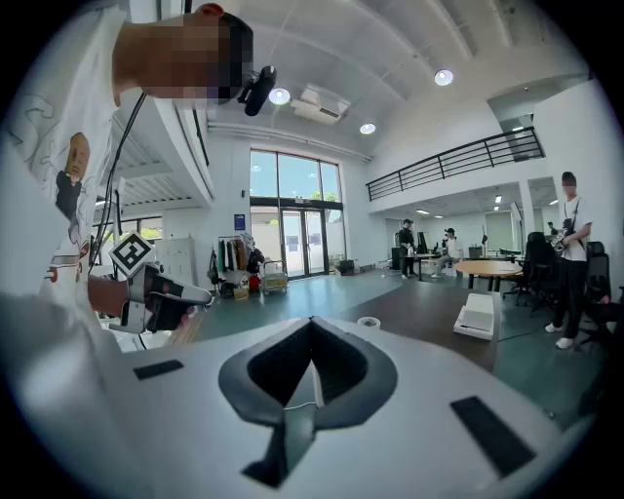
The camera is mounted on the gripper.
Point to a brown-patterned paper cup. no brown-patterned paper cup in view
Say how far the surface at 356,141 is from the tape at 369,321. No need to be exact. 7.2 meters
